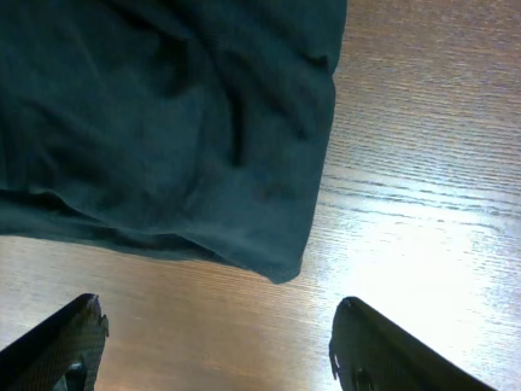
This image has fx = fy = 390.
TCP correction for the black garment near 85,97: Left 7.7 cm, up 1.7 cm
